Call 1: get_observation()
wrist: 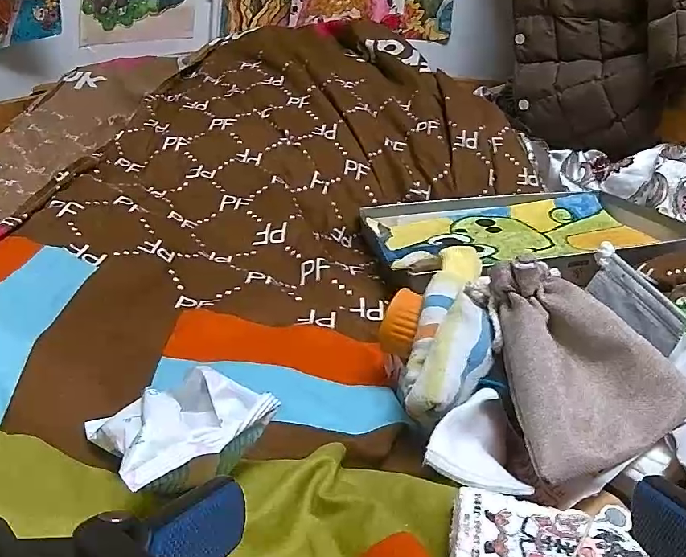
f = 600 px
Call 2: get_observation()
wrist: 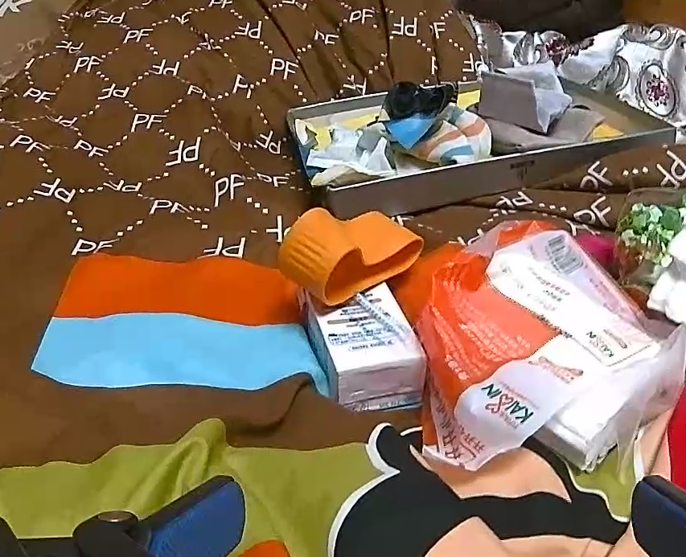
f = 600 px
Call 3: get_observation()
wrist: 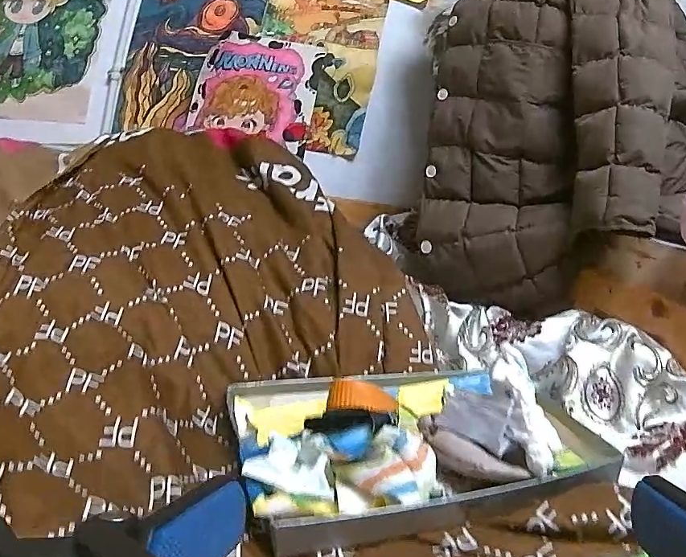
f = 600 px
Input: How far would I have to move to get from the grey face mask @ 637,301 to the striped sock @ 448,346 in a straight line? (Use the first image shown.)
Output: 0.14 meters
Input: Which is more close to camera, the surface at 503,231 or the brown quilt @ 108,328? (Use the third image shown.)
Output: the brown quilt @ 108,328
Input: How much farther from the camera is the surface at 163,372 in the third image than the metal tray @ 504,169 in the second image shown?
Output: 0.10 meters
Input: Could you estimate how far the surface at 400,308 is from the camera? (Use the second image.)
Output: 0.38 meters
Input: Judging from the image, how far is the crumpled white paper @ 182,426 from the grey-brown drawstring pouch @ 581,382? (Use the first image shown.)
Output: 0.21 meters
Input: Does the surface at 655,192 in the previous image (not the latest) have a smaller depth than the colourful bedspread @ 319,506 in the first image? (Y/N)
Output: N
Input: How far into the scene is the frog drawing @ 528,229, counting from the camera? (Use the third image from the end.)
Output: 0.73 meters
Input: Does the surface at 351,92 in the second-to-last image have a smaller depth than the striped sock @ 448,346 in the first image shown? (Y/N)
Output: N
